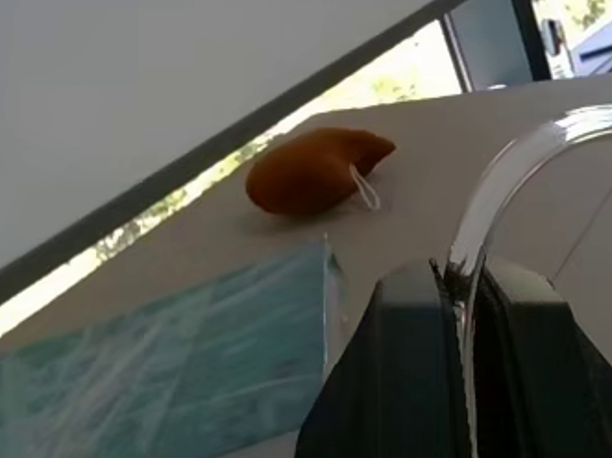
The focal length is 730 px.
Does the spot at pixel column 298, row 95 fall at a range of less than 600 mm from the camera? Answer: No
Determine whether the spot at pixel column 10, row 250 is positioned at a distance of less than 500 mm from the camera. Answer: No
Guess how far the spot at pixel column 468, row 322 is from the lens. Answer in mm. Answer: ~88 mm
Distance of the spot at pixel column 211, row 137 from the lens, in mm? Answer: ~837 mm
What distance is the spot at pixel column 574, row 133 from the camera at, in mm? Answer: ~90 mm
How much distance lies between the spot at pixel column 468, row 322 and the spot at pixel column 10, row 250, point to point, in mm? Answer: ~678 mm
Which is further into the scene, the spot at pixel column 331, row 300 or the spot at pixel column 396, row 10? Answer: The spot at pixel column 396, row 10
